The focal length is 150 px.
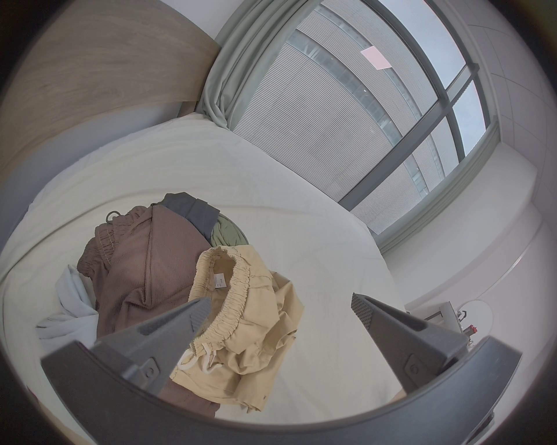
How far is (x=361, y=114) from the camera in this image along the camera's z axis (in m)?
0.975

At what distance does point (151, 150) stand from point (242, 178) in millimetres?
367

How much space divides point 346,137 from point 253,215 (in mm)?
1139

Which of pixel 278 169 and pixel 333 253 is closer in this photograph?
pixel 333 253

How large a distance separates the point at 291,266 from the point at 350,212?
4.260 ft

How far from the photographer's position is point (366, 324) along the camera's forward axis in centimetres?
7.2

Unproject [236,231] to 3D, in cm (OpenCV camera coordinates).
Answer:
(-10.6, 2.1, 37.3)

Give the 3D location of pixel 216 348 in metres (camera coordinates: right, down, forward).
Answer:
(-0.091, 0.186, 0.173)

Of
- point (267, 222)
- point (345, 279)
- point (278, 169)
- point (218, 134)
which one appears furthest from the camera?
point (278, 169)

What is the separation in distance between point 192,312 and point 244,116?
1.251 m

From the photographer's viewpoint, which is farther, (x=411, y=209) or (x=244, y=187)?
(x=411, y=209)

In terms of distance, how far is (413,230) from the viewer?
1504 millimetres

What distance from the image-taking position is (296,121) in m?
1.022

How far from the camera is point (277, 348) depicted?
0.243m

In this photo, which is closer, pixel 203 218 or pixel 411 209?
pixel 203 218

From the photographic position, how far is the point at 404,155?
3.471ft

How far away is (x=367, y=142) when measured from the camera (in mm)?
1137

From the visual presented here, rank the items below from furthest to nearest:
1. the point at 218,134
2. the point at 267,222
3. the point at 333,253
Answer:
1. the point at 218,134
2. the point at 333,253
3. the point at 267,222

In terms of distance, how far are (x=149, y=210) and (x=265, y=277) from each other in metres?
0.256

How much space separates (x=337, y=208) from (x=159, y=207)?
1.252 metres

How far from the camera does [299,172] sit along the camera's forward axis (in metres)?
1.323

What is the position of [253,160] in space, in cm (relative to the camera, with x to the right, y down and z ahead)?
(-14.0, -35.3, 81.3)

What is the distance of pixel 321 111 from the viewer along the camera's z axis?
0.970m
